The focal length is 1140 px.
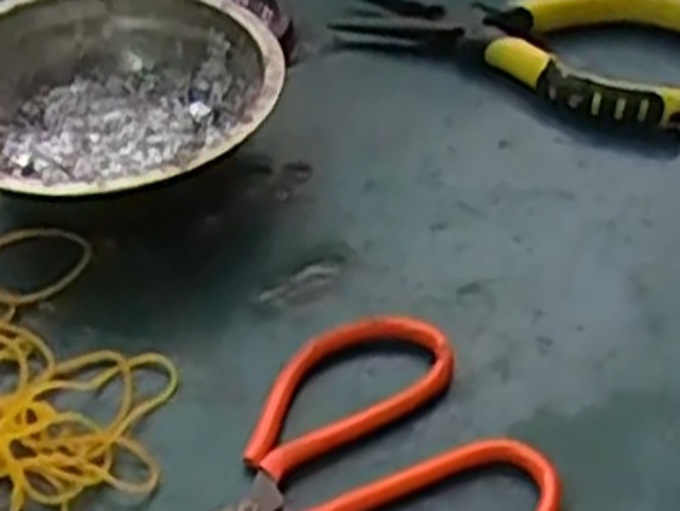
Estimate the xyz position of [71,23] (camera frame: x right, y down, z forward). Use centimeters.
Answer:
(-10.3, -9.0, 44.9)

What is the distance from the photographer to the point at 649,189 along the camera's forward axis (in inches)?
16.30

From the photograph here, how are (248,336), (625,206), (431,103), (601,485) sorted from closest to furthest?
(601,485)
(248,336)
(625,206)
(431,103)

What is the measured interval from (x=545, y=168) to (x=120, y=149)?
0.156m

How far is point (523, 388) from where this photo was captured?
0.352 meters

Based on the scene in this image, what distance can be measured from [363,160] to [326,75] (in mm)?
51

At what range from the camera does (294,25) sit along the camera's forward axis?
0.493m

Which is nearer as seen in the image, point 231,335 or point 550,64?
point 231,335

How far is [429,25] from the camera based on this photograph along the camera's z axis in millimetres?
477

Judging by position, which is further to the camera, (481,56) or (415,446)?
(481,56)

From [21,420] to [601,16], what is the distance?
0.277 metres

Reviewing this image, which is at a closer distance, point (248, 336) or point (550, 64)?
point (248, 336)

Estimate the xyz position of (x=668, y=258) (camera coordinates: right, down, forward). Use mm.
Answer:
(114, 1, 391)

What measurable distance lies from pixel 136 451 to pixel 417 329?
94mm

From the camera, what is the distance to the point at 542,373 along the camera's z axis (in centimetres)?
35.6

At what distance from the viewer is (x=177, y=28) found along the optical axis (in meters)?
0.449

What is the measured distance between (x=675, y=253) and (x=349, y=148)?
0.423 feet

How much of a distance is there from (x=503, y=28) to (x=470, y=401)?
0.182 meters

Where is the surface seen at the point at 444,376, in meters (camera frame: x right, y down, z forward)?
(0.032, 0.037, 0.348)

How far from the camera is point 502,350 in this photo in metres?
0.364

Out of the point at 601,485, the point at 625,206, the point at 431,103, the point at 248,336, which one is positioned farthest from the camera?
the point at 431,103

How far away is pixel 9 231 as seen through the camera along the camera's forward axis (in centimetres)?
40.4

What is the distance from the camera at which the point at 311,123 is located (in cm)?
44.3
